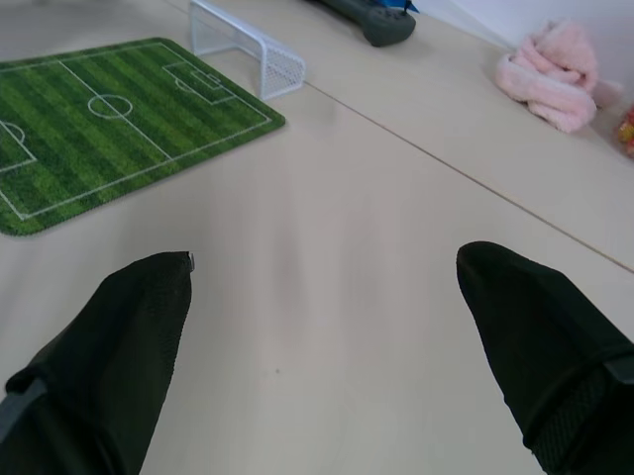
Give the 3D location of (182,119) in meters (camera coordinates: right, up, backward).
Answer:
(-0.108, 0.098, -0.330)

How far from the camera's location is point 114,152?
0.28 metres

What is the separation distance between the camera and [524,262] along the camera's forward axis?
8.1 cm

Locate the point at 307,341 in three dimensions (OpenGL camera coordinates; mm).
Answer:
(-1, -59, -214)

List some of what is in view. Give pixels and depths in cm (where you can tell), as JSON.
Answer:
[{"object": "goal", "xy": [249, 49]}, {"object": "mat", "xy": [109, 120], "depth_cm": 31.0}]

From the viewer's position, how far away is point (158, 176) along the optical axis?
0.28m

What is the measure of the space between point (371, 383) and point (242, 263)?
0.10 metres

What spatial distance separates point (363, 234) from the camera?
279 millimetres

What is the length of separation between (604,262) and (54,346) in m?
0.37

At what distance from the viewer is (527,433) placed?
0.07 m

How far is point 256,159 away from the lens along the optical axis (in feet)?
1.03

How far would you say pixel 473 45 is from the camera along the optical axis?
620mm

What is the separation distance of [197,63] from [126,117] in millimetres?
120

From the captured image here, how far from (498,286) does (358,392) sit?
137 mm

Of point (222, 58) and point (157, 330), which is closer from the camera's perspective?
point (157, 330)

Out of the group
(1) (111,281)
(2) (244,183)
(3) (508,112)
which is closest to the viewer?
(1) (111,281)

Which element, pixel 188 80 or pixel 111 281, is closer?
pixel 111 281

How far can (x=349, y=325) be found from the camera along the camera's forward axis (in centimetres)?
22.6
